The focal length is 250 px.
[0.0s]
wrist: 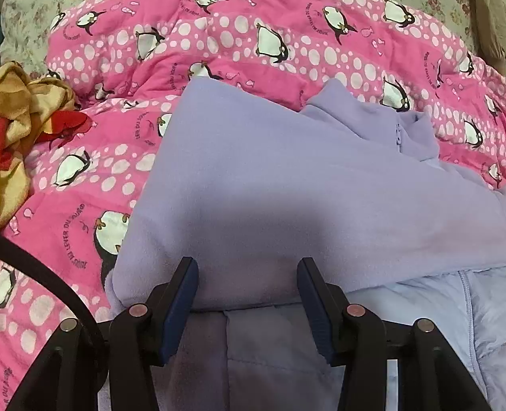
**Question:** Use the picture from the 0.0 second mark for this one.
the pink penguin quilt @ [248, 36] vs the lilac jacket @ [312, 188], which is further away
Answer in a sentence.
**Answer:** Depth comparison of the pink penguin quilt @ [248, 36] and the lilac jacket @ [312, 188]: the farther is the pink penguin quilt.

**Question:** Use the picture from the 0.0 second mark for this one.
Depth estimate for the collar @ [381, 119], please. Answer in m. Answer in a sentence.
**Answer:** The camera is separated from the collar @ [381, 119] by 0.245 m.

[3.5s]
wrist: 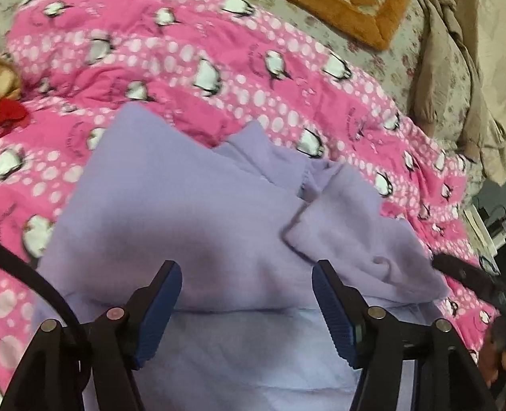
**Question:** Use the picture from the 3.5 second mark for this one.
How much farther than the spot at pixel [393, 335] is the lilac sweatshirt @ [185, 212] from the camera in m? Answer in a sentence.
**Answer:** The camera's distance to the lilac sweatshirt @ [185, 212] is greater than its distance to the spot at pixel [393, 335] by 0.113 m.

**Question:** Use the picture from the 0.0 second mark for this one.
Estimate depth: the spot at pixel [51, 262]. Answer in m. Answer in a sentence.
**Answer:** Seen from the camera, the spot at pixel [51, 262] lies at a depth of 0.120 m.

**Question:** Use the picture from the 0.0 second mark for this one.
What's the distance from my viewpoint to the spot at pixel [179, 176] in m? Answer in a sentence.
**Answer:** The picture puts the spot at pixel [179, 176] at a depth of 0.149 m.

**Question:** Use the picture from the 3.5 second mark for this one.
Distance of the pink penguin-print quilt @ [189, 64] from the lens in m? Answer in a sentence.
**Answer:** The estimated depth of the pink penguin-print quilt @ [189, 64] from the camera is 0.277 m.

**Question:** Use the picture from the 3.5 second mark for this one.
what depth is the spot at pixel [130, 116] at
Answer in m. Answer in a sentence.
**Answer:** The spot at pixel [130, 116] has a depth from the camera of 0.193 m.

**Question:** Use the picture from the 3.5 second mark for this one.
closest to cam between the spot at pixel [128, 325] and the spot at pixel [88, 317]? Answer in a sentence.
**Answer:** Weighing the spot at pixel [128, 325] against the spot at pixel [88, 317] for camera distance, the nearer is the spot at pixel [128, 325].

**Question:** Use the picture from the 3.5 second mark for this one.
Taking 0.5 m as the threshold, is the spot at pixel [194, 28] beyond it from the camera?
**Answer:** no

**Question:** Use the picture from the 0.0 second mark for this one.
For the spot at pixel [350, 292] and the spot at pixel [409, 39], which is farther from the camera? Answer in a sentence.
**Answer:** Looking at the spot at pixel [350, 292] and the spot at pixel [409, 39], the one further back is the spot at pixel [409, 39].

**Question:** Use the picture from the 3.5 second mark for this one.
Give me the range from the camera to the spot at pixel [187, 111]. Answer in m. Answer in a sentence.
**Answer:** From the lens, the spot at pixel [187, 111] is about 0.291 m away.

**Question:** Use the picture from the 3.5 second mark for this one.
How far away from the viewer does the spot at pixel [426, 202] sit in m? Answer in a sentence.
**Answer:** The camera is separated from the spot at pixel [426, 202] by 0.458 m.

